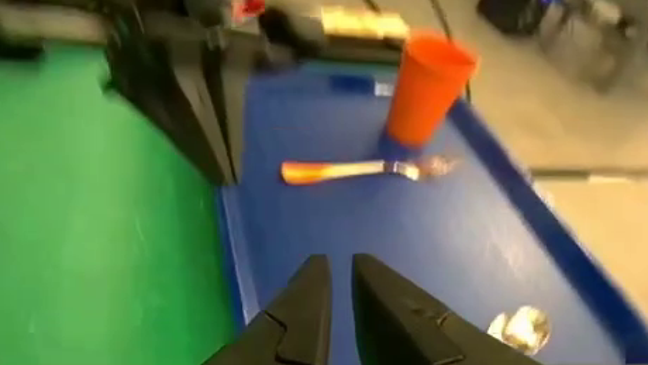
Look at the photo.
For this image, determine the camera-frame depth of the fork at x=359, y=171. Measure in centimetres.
48.5 centimetres
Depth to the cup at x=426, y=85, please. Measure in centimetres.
48.6 centimetres
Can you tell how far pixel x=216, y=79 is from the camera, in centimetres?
21.1 centimetres
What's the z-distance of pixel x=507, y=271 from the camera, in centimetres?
42.2 centimetres
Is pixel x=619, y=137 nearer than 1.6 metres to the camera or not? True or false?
false
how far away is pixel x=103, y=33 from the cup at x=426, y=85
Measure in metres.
0.363 metres
